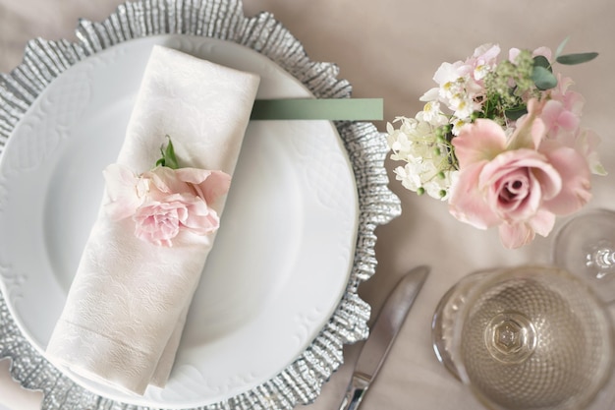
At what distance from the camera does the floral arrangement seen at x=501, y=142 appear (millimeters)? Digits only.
480
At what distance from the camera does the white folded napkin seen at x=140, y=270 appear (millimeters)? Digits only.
658
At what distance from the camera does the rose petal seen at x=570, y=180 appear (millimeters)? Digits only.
472
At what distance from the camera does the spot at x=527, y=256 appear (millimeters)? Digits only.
719
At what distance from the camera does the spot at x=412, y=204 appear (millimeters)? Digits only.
730
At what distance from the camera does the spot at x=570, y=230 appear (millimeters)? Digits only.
714
